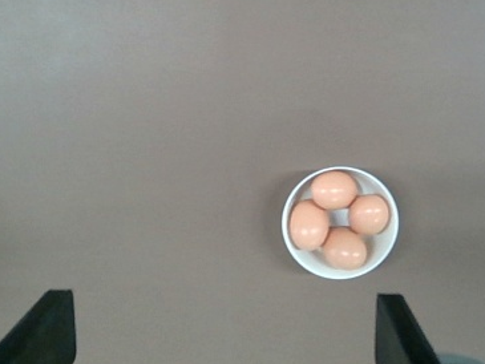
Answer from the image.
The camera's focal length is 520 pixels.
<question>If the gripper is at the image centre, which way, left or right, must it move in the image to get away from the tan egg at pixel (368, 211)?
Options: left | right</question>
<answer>left</answer>
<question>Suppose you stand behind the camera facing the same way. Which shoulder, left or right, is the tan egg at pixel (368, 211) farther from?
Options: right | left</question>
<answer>left</answer>
